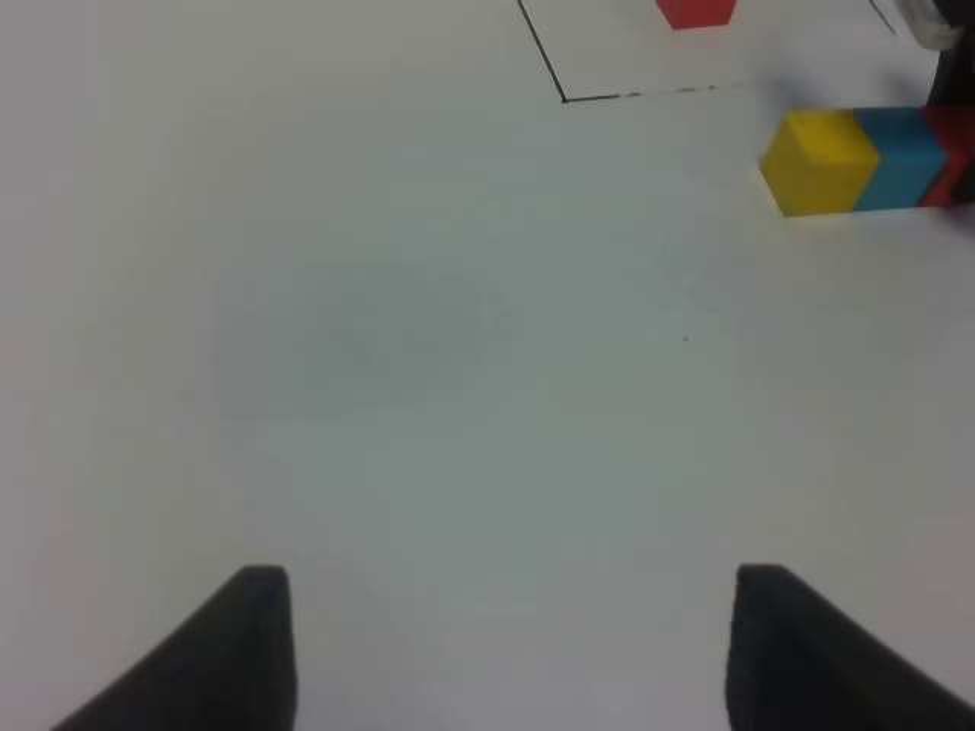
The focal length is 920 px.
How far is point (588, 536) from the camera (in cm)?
37.1
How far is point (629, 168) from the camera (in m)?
0.496
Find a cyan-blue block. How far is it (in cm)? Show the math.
Position in the image: (911, 156)
Opposite edges: (900, 108), (900, 207)
Size in the image = 207 - 108 = 99 px
Physical size ≈ 5.1 cm
Depth = focal length × physical size / size in the image = 920 × 5.1 / 99 = 47.4 cm
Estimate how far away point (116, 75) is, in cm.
50.3
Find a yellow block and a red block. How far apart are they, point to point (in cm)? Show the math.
Yellow block: at (820, 163), depth ≈ 45.9 cm
Red block: at (952, 122), depth ≈ 48.3 cm
Difference in the image plane ≈ 8.1 cm
Depth difference = 48.3 - 45.9 = 2.4 cm
Distance = √(difference in the image plane² + depth difference²) = √(8.1² + 2.4²) = 8.4 cm
